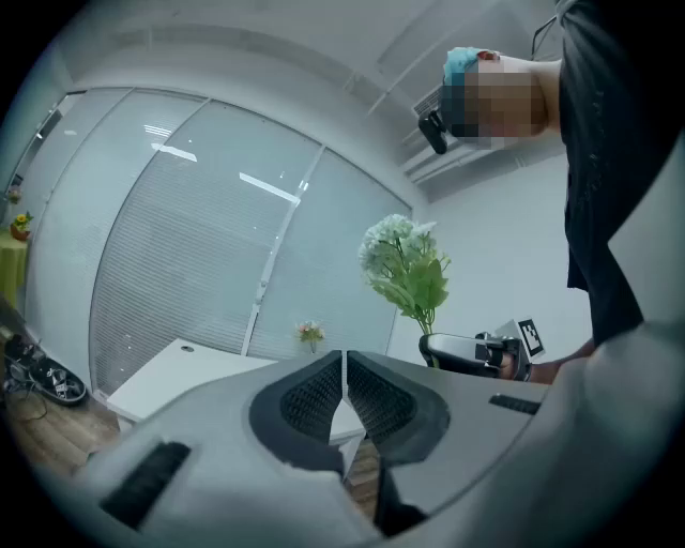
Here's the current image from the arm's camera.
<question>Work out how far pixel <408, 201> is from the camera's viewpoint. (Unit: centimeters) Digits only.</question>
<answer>157.5</answer>
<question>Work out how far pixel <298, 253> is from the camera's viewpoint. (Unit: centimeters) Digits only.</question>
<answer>98.5</answer>
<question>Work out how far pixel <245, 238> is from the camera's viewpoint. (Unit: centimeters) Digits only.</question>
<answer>83.7</answer>
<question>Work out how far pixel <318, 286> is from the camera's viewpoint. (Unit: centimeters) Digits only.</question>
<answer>103.2</answer>
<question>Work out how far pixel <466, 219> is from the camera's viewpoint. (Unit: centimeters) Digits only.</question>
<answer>132.5</answer>
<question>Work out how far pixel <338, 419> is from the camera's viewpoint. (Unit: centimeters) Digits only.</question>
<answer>47.7</answer>
